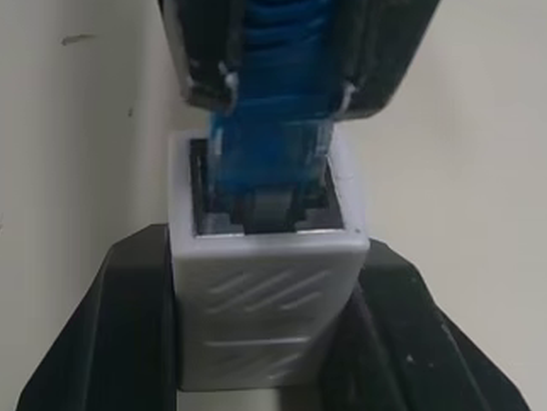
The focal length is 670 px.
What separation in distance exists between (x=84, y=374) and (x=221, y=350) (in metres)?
0.022

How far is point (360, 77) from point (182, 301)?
1.25 inches

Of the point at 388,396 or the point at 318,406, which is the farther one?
the point at 318,406

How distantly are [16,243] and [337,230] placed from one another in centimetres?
5.9

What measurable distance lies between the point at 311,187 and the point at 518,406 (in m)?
0.028

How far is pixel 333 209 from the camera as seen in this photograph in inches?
2.83

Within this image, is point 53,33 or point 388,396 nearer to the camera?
point 388,396

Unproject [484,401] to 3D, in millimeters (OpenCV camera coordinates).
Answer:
(19, 18, 66)

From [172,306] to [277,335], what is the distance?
0.014 meters

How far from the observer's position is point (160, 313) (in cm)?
6.9

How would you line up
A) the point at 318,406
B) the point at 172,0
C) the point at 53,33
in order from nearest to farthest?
the point at 172,0, the point at 318,406, the point at 53,33

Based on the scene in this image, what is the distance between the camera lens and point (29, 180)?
0.371 ft

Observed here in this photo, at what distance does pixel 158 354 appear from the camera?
65mm

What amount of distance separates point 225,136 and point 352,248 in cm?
1.8

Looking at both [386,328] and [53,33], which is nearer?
[386,328]

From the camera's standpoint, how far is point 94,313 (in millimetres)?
69

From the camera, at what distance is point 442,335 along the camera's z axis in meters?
0.071

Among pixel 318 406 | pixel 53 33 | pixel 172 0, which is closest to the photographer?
pixel 172 0

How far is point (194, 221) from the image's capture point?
0.233 ft

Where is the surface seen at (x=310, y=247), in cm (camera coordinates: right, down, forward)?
(0.4, 0.4, 7.0)

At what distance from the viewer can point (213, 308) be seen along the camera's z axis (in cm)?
7.5

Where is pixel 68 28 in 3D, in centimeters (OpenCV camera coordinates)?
(-4.3, -3.8, 13.8)

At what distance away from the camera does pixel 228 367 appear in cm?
8.5
